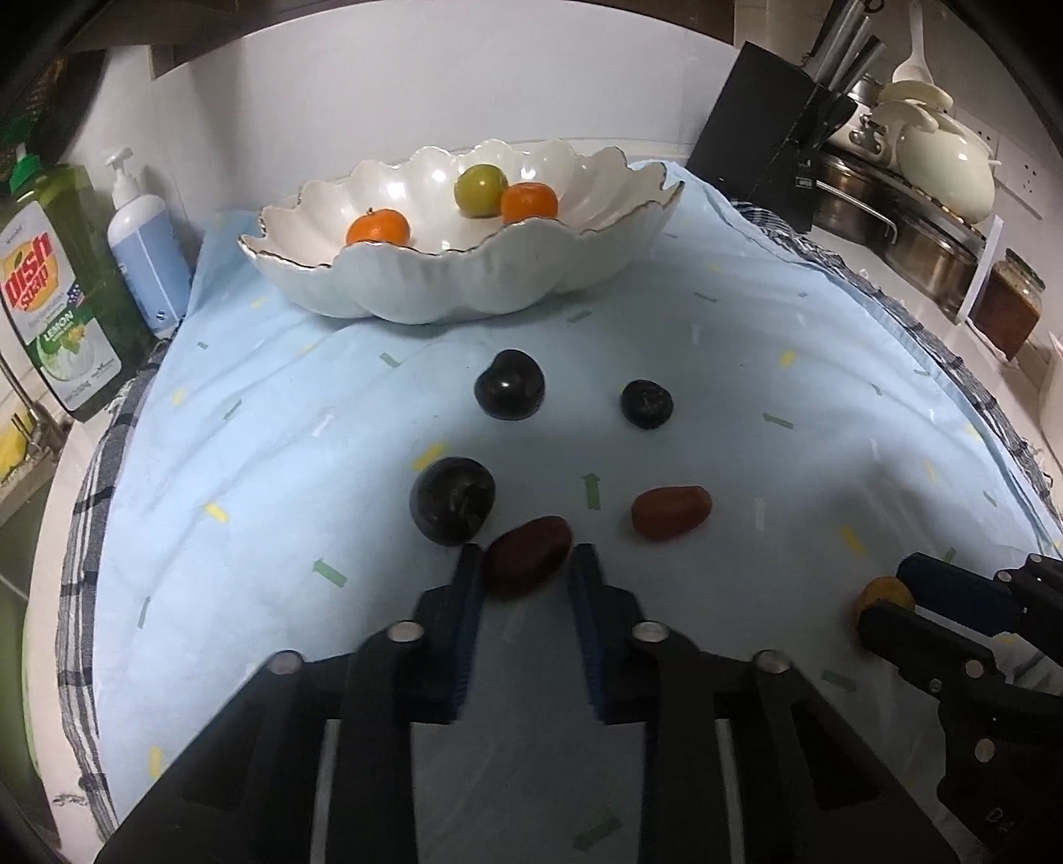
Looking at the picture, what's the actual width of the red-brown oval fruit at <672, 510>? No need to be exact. About 2 cm.
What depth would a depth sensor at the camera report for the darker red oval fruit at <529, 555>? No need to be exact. About 12 cm.
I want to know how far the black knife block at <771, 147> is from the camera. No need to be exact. About 29 cm.
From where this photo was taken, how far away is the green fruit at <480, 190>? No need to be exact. About 28 cm.
